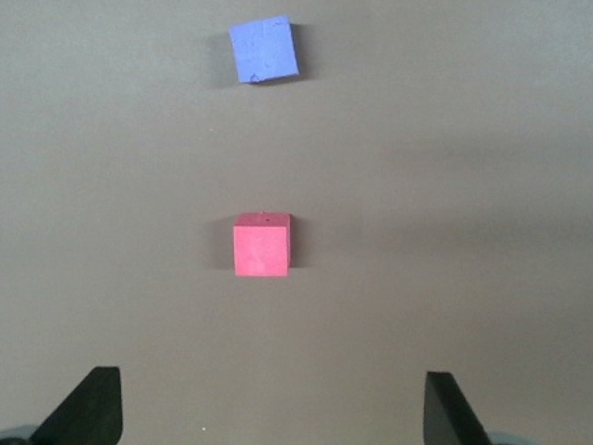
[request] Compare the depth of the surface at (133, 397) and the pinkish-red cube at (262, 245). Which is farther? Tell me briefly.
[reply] Farther: the surface at (133, 397)
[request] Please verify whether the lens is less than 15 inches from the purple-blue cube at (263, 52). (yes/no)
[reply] No.
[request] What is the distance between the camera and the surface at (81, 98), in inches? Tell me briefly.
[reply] 24 inches from the camera.
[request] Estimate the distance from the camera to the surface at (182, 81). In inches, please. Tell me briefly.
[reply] The surface at (182, 81) sits about 23 inches away.
